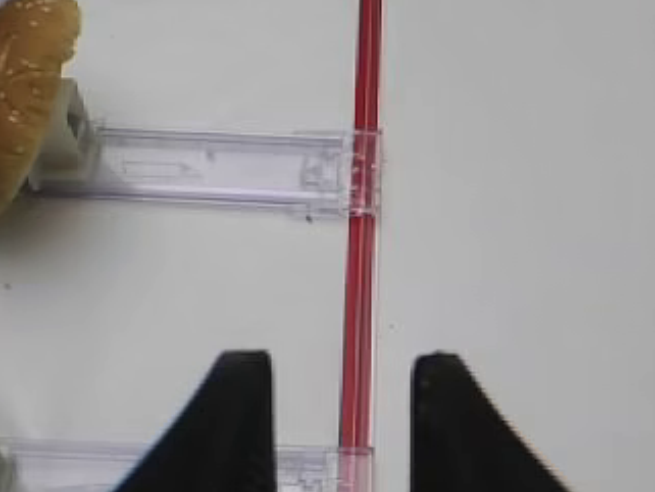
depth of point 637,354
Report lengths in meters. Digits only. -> 0.366
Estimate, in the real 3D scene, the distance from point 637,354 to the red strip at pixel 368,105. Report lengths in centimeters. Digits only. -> 14.9
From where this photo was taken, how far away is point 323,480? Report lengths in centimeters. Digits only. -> 34.2
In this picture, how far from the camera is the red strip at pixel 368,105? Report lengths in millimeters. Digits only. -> 422
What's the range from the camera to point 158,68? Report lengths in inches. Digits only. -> 17.0
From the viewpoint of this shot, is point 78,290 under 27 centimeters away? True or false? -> False
